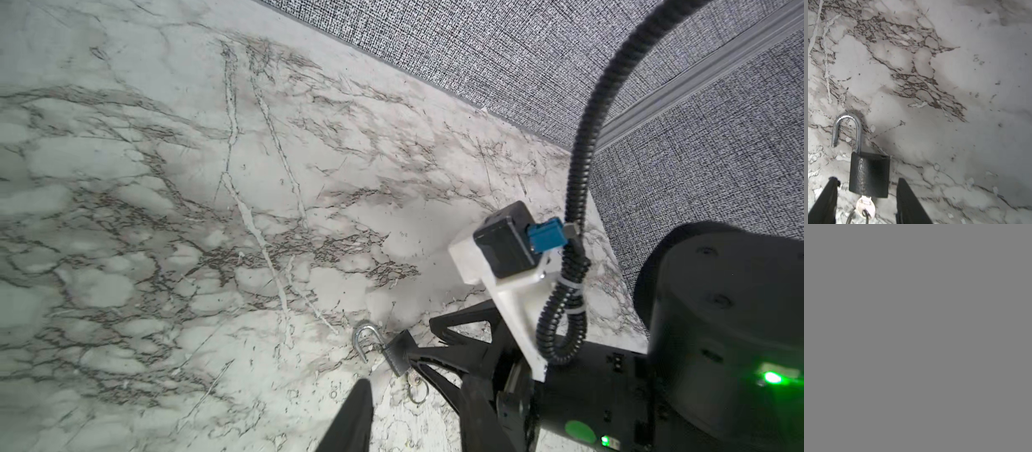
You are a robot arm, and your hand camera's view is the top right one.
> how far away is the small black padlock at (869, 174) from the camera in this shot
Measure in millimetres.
126 mm
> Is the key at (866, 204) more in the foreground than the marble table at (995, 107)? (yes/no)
yes
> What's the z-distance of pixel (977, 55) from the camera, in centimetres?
15.3 cm
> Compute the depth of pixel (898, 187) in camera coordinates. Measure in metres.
0.092 m
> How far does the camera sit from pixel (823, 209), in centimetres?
6.4 cm
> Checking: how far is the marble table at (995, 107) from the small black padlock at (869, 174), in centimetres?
11.3 cm
